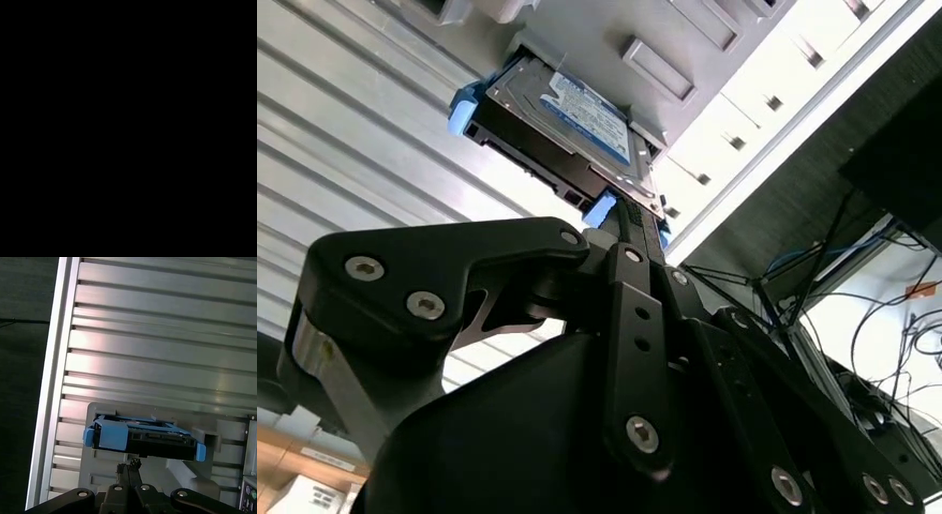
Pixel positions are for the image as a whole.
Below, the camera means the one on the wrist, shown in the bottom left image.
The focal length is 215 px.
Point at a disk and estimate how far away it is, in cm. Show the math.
Location: (145, 438)
Endpoints: (84, 430), (205, 445)
Size in the image = sqrt((205 - 84)^2 + (445 - 430)^2) = 122 px
True size ≈ 11.3 cm
Depth = focal length * true size / size in the image = 215 * 11.3 / 122 = 19.9 cm
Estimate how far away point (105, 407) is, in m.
0.357
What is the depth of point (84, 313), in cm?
36.7
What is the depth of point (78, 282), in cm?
37.0
